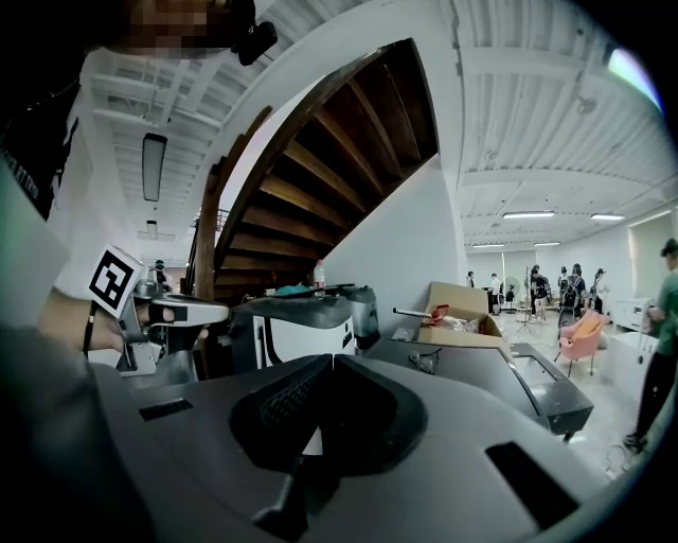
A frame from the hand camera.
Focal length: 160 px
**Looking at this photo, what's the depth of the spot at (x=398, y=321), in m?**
1.654 metres, roughly.

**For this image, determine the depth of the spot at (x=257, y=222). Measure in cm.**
I'd say 112.2 centimetres.

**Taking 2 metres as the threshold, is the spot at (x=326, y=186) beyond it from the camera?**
no

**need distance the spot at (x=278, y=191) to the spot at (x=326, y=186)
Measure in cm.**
Roughly 39.4 centimetres in a straight line.

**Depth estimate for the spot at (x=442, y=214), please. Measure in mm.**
Somewhere near 1439 millimetres.

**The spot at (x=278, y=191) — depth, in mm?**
Somewhere near 1017 millimetres.

